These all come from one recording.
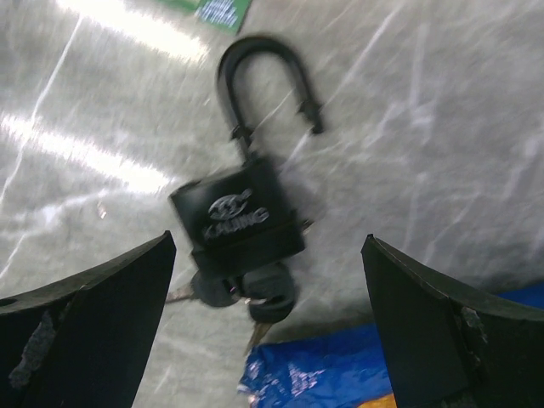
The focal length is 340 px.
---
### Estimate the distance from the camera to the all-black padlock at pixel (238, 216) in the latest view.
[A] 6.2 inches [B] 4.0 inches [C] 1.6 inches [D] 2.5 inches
[A] 6.2 inches

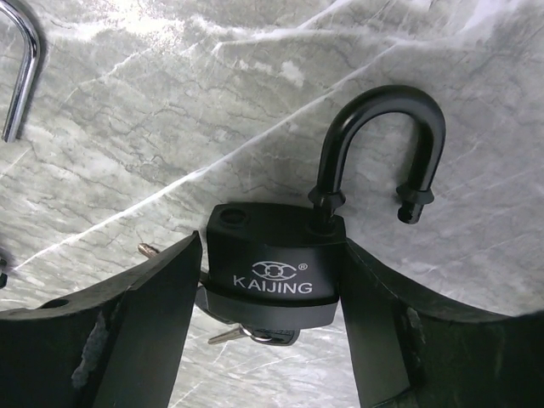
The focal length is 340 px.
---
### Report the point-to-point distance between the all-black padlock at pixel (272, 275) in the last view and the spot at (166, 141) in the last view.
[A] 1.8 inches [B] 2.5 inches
[B] 2.5 inches

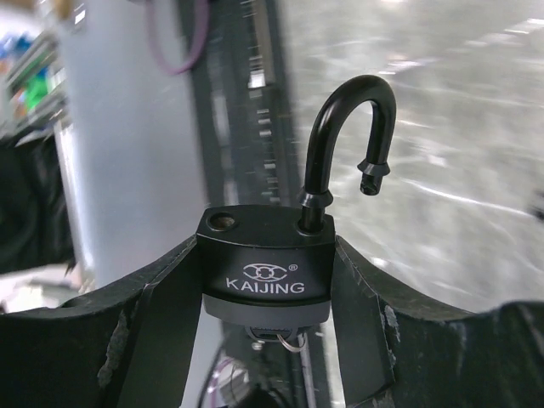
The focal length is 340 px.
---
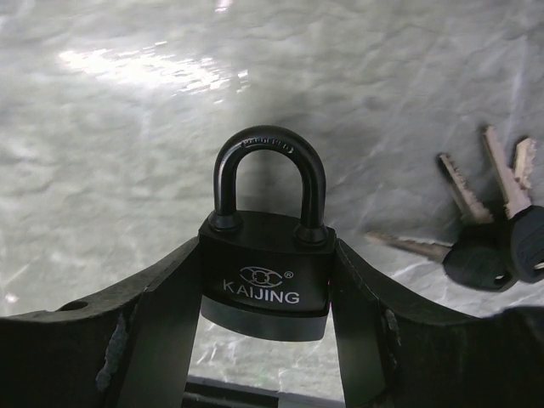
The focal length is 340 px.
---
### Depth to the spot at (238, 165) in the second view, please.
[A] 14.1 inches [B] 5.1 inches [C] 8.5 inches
[B] 5.1 inches

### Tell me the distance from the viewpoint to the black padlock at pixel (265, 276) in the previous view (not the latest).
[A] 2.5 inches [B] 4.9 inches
[B] 4.9 inches

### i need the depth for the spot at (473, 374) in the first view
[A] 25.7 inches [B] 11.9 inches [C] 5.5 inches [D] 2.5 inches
[D] 2.5 inches

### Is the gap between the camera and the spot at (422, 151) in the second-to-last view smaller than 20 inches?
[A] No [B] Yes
[B] Yes

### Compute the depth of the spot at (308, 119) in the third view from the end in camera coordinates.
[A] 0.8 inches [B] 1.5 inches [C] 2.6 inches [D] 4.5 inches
[D] 4.5 inches

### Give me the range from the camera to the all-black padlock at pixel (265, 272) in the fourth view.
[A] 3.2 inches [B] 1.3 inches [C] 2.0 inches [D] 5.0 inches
[D] 5.0 inches

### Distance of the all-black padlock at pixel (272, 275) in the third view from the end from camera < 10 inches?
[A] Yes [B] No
[A] Yes

